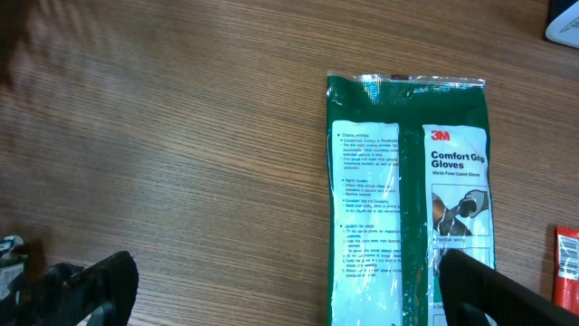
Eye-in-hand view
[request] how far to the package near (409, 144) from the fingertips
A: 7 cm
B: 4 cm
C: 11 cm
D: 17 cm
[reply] D: 17 cm
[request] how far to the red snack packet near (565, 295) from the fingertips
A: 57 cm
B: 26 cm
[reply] B: 26 cm
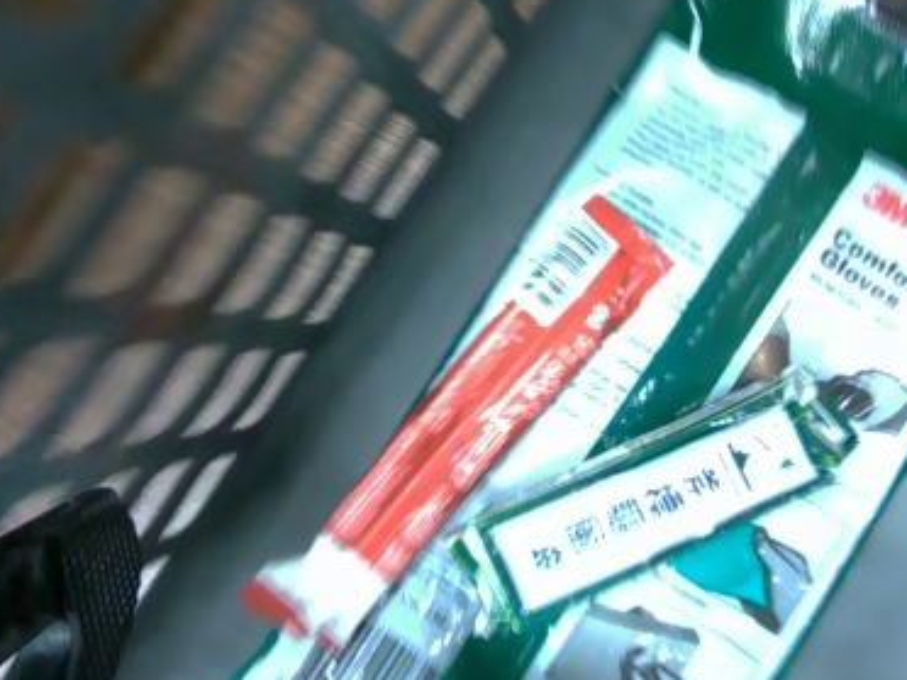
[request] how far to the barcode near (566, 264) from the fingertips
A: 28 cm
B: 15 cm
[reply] B: 15 cm
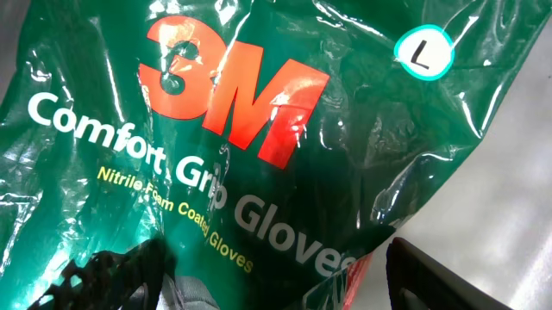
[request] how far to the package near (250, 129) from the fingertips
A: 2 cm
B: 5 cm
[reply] B: 5 cm
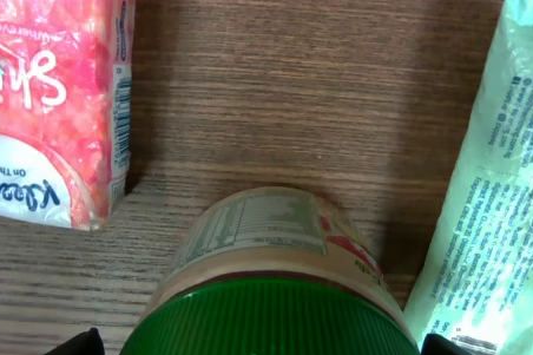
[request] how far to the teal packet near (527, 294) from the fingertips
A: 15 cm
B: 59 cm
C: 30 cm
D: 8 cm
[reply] D: 8 cm
